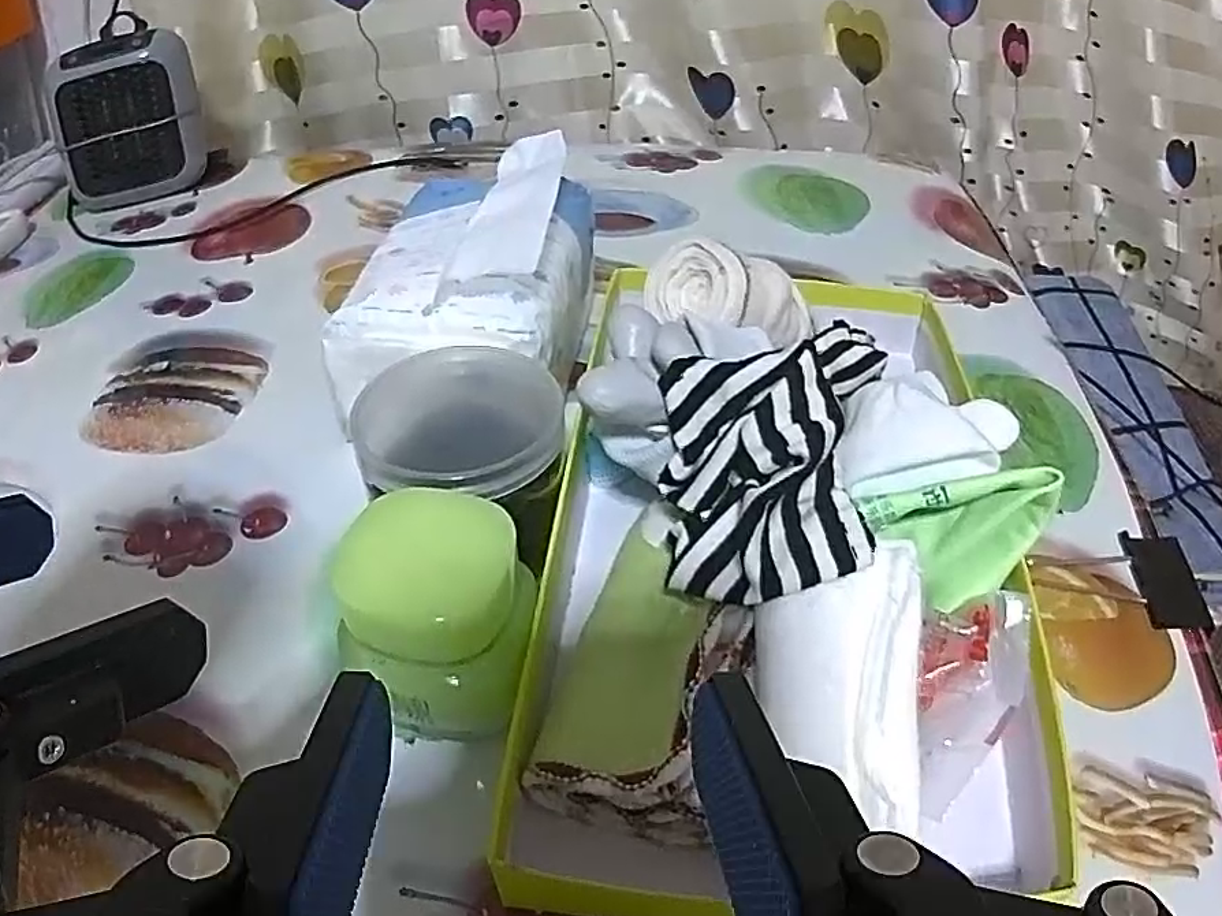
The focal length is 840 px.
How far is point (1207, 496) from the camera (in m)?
0.53
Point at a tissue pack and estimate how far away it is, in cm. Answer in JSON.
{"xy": [472, 279], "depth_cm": 29.1}
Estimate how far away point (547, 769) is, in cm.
20.4
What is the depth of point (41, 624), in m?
0.28
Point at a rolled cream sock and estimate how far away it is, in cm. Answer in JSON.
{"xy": [718, 286], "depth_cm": 29.0}
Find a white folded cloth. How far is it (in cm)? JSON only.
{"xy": [854, 676], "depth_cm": 19.6}
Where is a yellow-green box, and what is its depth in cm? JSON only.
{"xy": [1053, 799], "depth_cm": 18.4}
